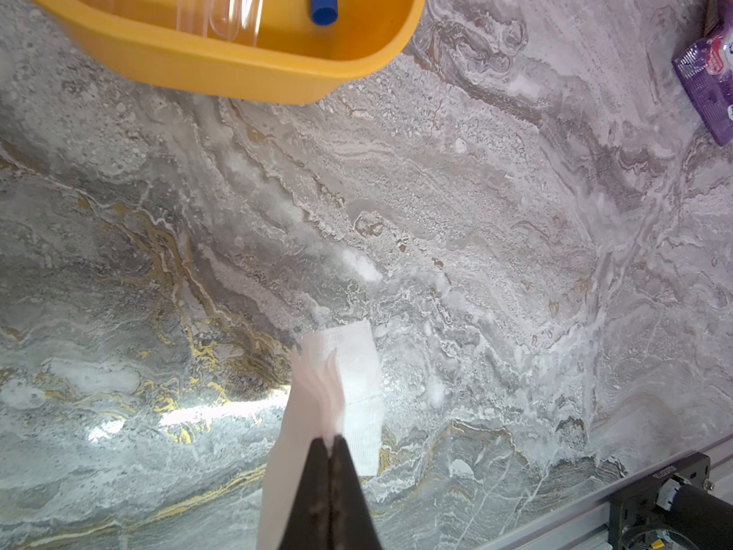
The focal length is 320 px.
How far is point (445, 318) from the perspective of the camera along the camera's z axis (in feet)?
0.818

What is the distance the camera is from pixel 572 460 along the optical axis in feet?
1.124

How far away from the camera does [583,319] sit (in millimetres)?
333

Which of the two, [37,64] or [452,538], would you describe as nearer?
[37,64]

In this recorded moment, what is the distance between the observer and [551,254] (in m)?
0.303

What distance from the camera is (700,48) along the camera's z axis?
1.180 feet

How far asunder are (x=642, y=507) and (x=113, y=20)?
1.917 feet

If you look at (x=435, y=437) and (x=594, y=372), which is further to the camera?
(x=594, y=372)

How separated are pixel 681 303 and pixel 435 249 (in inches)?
14.60

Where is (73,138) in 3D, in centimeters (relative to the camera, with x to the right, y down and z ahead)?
(-13.6, -5.9, 13.1)

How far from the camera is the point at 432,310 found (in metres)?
0.243

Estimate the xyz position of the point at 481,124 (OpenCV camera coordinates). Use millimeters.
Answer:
(84, -107, 252)

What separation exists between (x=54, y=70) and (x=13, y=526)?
199 millimetres

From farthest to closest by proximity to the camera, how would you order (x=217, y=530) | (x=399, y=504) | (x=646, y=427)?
1. (x=646, y=427)
2. (x=399, y=504)
3. (x=217, y=530)

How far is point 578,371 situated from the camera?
1.101ft

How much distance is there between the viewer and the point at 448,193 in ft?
0.793

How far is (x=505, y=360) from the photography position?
0.285m

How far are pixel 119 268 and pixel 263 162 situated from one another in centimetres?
9.1

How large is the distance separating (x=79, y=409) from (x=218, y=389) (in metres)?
0.065

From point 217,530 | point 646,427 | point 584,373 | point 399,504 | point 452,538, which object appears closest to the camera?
point 217,530

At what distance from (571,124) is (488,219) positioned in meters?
0.124

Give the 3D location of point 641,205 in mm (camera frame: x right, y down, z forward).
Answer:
(281, -67, 366)

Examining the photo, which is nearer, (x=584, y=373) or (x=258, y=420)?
(x=258, y=420)
